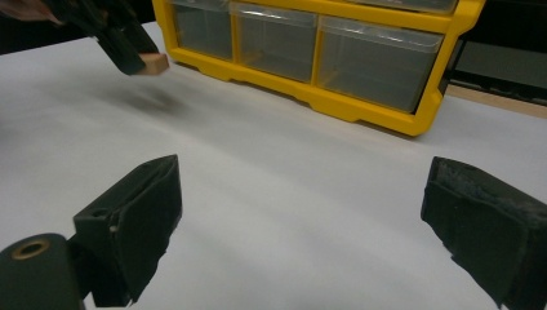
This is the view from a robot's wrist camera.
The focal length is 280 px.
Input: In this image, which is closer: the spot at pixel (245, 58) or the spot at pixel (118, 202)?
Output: That would be the spot at pixel (118, 202).
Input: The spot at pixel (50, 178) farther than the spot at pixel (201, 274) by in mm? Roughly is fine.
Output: About 66mm.
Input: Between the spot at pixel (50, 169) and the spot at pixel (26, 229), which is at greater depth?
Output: It's the spot at pixel (50, 169).
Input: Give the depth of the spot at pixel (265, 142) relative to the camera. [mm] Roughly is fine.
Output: 292mm.
